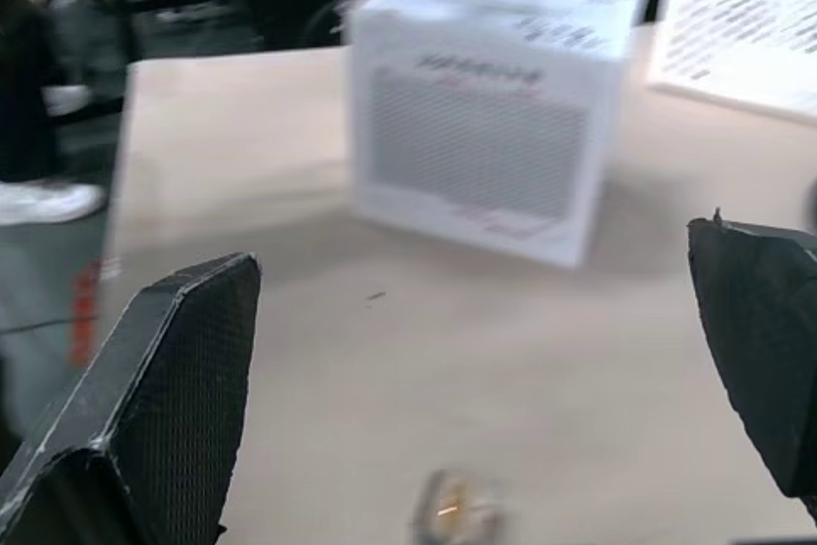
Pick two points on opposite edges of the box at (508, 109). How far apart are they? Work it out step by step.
Real size: about 16.3 cm
Endpoints: (349, 73), (610, 133)
Apparent size = sqrt((610 - 349)^2 + (133 - 73)^2) = 268 px
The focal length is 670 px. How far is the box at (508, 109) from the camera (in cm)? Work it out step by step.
Distance = focal length * real size / apparent size = 670 * 16.3 / 268 = 40.8 cm
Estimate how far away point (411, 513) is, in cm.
28.5
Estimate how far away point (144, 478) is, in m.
0.064
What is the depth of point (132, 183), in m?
0.484
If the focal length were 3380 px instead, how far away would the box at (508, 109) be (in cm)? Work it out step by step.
Distance = focal length * real size / apparent size = 3380 * 16.3 / 268 = 205.6 cm
